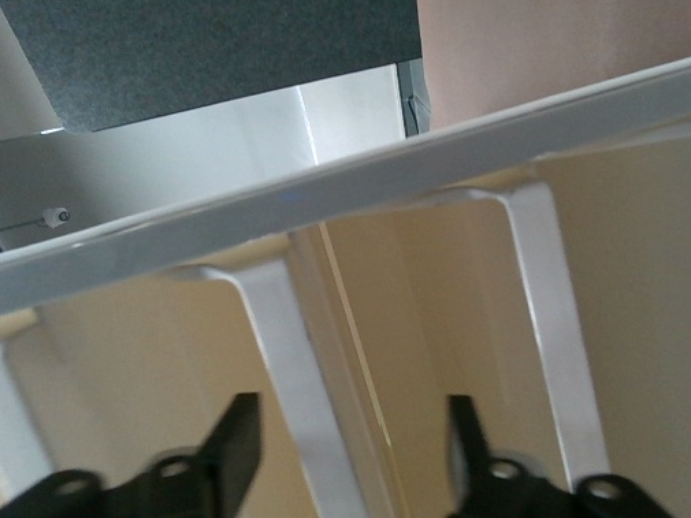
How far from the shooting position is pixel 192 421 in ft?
0.668

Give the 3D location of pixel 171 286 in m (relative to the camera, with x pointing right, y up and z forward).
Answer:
(-0.057, -0.009, 0.180)

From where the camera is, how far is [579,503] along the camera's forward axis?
0.104 metres

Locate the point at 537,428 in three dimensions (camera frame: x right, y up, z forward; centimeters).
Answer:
(7.0, -6.2, 19.1)

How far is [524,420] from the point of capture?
204mm

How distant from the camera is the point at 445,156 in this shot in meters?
0.114

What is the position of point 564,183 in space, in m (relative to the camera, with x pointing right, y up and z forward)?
(0.102, 0.035, 0.240)

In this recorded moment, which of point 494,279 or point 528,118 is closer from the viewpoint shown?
point 528,118

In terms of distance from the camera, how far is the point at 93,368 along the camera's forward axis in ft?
0.499

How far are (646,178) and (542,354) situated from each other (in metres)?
0.091

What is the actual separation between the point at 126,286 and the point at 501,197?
0.110m

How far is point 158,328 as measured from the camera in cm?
17.7

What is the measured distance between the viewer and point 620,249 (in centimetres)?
21.7

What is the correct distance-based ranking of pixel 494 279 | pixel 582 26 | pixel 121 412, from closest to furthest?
pixel 121 412
pixel 494 279
pixel 582 26

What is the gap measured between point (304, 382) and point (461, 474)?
0.145 feet

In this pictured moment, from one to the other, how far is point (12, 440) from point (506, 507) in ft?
0.359

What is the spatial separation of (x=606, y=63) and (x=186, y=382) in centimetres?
22.7

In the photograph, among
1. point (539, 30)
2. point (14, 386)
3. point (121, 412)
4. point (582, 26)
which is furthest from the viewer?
point (539, 30)

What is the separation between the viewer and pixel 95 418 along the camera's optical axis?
151 millimetres

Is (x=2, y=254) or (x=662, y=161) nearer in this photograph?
(x=2, y=254)

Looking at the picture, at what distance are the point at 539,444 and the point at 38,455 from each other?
155 millimetres

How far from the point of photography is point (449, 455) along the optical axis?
0.151 metres

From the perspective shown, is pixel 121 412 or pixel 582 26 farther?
pixel 582 26
